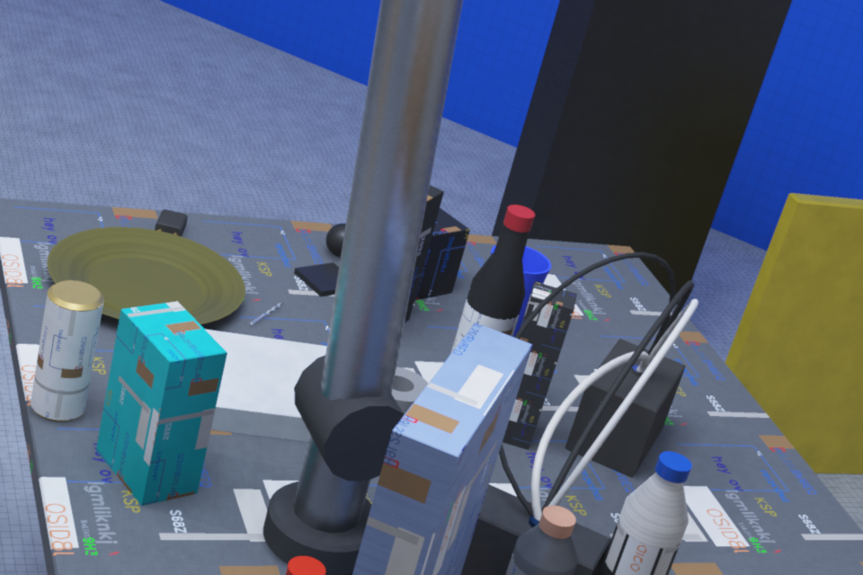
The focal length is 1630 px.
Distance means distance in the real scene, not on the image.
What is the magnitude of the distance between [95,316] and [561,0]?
1.61 metres

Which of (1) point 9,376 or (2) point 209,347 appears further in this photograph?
(1) point 9,376

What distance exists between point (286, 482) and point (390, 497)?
40.8cm

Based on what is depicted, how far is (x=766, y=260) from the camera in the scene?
115.15 inches

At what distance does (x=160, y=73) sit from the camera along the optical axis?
4207 millimetres

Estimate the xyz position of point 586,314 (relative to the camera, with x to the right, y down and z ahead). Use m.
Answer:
(0.197, 0.034, 2.070)

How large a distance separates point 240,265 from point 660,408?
0.55m

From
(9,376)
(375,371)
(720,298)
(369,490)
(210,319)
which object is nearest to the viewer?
(375,371)

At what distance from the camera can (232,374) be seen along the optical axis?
5.529ft

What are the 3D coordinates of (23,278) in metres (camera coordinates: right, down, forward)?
(-0.453, -0.009, 1.810)

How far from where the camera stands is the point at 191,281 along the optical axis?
1.89 metres

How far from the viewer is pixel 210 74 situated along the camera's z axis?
4.29 m

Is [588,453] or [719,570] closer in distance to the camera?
[588,453]

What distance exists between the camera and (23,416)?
5.296 ft

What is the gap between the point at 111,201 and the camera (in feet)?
11.51

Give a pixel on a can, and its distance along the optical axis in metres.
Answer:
(66,350), 1.546 metres

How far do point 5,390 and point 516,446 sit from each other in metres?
1.33

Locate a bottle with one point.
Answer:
(651, 522)

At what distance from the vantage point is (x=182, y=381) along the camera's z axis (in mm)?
1452
